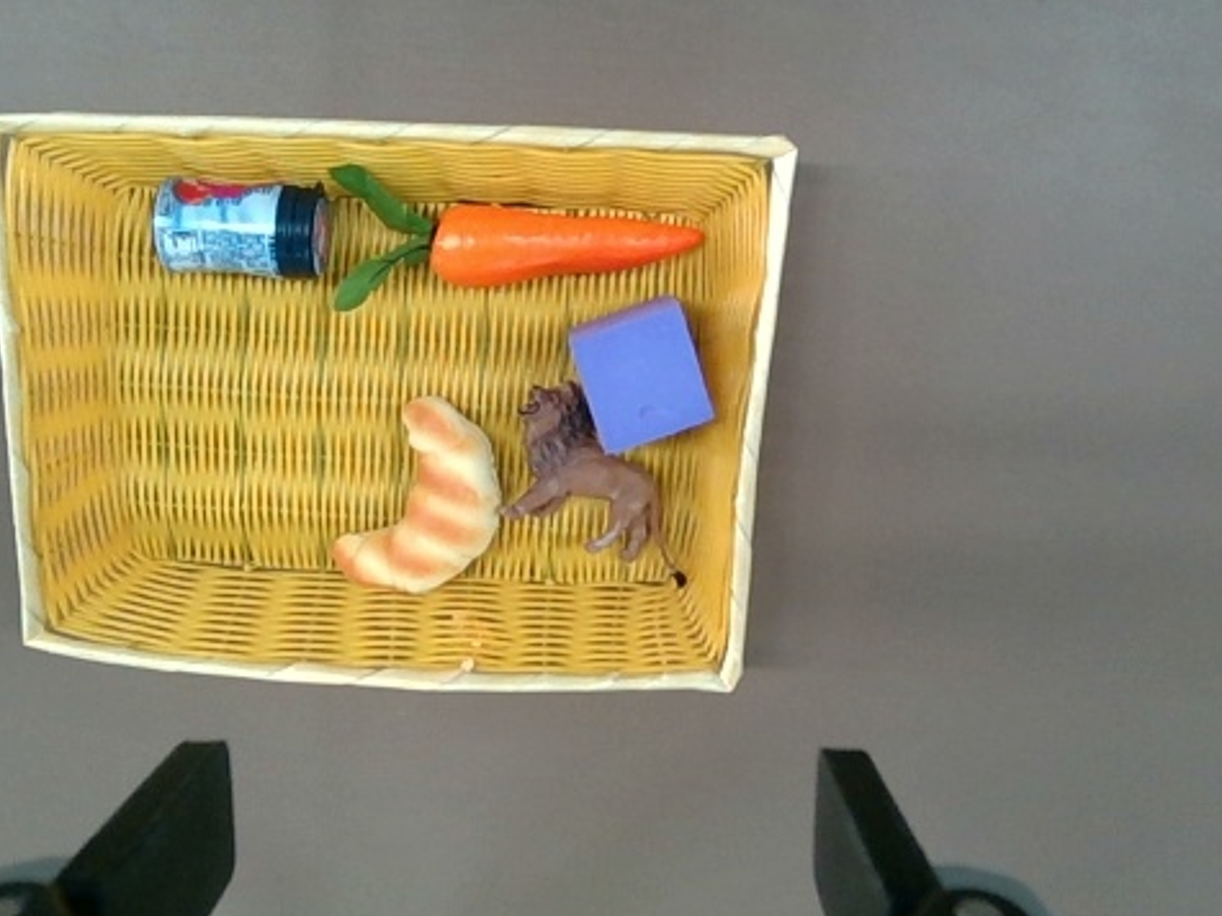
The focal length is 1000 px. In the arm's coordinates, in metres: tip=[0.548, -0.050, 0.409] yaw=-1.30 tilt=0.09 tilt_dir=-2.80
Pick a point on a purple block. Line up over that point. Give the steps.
Purple block: at (636, 353)
Going straight down, the gripper lands at: (569, 369)
Gap right in the picture ≈ 0.034 m
Gap up in the picture ≈ 0.018 m
Picture right, in the arm's axes = (cos(yaw), sin(yaw)) = (cos(-1.30), sin(-1.30)) = (0.267, -0.964)
Picture up, in the arm's axes = (-sin(yaw), cos(yaw)) = (0.964, 0.267)
Move = gap right · picture right + gap up · picture up = 0.034 · (0.267, -0.964) + 0.018 · (0.964, 0.267) = (0.026, -0.028) m
Target = tip + move = (0.548, -0.050) + (0.026, -0.028) = (0.574, -0.078) m
Distance to move = √(0.026² + (-0.028)²) = 0.038 m
Lined up before moving (within 0.02 m)? 0.038 ≥ 0.02, so no
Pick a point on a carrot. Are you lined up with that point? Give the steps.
Carrot: at (477, 248)
Going straight down, the gripper lands at: (569, 369)
Gap right in the picture ≈ -0.046 m
Gap up in the picture ≈ 0.070 m
Picture right, in the arm's axes = (cos(yaw), sin(yaw)) = (cos(-1.30), sin(-1.30)) = (0.267, -0.964)
Picture up, in the arm's axes = (-sin(yaw), cos(yaw)) = (0.964, 0.267)
Move = gap right · picture right + gap up · picture up = -0.046 · (0.267, -0.964) + 0.070 · (0.964, 0.267) = (0.055, 0.063) m
Target = tip + move = (0.548, -0.050) + (0.055, 0.063) = (0.603, 0.013) m
Distance to move = √(0.055² + 0.063²) = 0.084 m
Lined up (within 0.02 m)? 0.084 ≥ 0.02, so no
